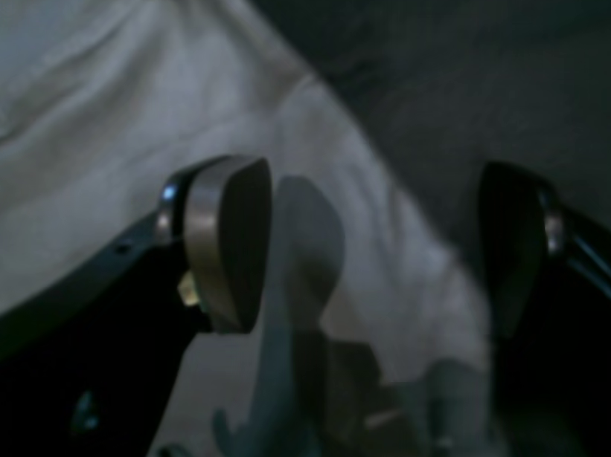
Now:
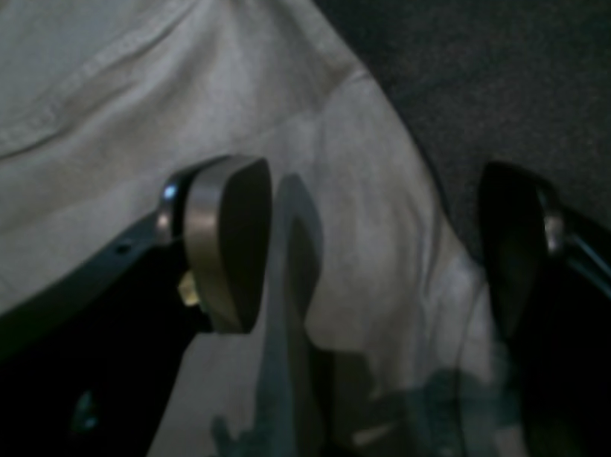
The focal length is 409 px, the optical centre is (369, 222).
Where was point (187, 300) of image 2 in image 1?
on the gripper
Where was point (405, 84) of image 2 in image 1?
[363, 80]
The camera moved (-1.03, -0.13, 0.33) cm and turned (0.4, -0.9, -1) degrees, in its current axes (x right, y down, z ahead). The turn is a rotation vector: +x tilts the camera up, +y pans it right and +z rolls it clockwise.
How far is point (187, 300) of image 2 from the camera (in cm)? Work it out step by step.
Same point in image 1: it moves with the camera, so can't triangulate
Estimated depth: about 7.9 cm
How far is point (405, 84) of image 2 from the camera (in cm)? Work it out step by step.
Same point in image 1: (363, 80)
Lens distortion: small
With the camera's turn undone = (363, 80) rotated by (-0.4, 0.9, 1) degrees = (372, 83)
Shift in x = 372 - 405 = -33 px
Pixels from centre = 372 - 369 = 3 px
Depth = (focal length * move right - pixels from centre * move ahead) / shift = (409 * (-1.03) - 3 * 0.33) / (-33) = (-421.27 - 0.99) / (-33) = -422.26 / (-33) = 12.8 cm
